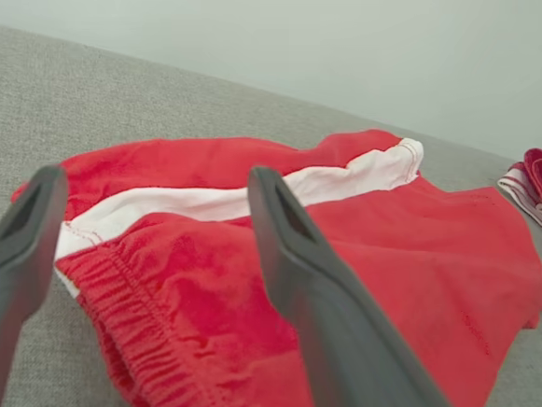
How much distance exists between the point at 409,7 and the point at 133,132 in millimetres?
414

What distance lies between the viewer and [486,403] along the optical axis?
239 millimetres

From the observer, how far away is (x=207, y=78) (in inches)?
13.76

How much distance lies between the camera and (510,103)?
2.290 feet

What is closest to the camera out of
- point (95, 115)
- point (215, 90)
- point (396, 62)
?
point (95, 115)

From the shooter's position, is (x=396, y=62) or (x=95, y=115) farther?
(x=396, y=62)

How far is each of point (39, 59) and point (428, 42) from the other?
0.474 meters

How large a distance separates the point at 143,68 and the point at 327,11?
273mm

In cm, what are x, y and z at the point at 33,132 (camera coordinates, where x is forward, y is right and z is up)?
(20.1, -11.4, 3.4)

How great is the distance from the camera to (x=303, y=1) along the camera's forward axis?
48.9 cm

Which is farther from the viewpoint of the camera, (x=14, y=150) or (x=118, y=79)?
(x=118, y=79)

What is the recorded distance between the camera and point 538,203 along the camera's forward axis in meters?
0.423

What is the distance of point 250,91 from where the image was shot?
1.198ft

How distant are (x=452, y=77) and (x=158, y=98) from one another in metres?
0.465

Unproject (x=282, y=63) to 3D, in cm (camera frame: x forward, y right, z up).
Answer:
(53.5, 1.5, 16.2)

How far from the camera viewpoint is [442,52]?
0.600 m

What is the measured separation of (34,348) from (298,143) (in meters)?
0.230

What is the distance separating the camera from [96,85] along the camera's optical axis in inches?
10.27

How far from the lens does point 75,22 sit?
0.409 m

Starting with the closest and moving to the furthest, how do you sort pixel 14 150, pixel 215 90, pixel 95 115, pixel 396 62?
pixel 14 150 → pixel 95 115 → pixel 215 90 → pixel 396 62

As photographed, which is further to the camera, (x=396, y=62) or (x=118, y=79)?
(x=396, y=62)

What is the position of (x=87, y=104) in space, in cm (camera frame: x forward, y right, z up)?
(24.0, -10.2, 5.6)

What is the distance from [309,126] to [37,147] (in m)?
0.220
